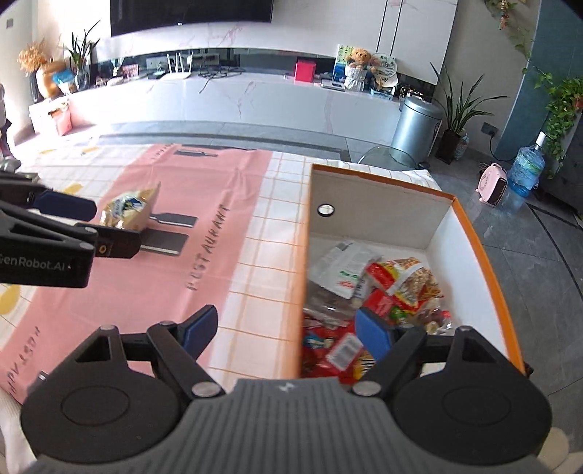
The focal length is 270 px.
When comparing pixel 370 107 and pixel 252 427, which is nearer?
pixel 252 427

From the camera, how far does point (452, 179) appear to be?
1524 mm

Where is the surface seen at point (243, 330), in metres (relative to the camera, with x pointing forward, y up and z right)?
(0.293, -0.095, -0.050)

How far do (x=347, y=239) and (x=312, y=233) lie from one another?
0.176 feet

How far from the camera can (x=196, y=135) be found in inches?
59.40

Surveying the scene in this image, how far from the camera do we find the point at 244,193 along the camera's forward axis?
46.1 centimetres

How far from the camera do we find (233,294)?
1.064ft

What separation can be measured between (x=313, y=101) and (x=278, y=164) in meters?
1.238

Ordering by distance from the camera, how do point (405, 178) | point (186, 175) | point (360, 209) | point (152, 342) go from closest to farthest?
point (152, 342) < point (360, 209) < point (186, 175) < point (405, 178)

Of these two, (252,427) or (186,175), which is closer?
(252,427)

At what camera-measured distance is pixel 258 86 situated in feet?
4.855

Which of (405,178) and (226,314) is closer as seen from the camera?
(226,314)

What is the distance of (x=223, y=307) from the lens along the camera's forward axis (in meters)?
0.310

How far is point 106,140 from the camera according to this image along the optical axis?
1445 mm

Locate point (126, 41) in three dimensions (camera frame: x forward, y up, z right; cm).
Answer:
(135.2, 155.5, -122.6)

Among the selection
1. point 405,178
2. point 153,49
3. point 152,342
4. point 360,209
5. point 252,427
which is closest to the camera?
point 252,427

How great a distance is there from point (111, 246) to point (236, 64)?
1965 mm

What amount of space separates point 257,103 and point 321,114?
1.359ft

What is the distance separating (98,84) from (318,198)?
2236mm

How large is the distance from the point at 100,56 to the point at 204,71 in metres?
1.014

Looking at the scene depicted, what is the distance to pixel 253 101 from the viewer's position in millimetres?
1551

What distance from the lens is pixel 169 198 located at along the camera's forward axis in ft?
1.427

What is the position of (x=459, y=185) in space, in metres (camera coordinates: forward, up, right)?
(1.490, 0.389, 1.107)
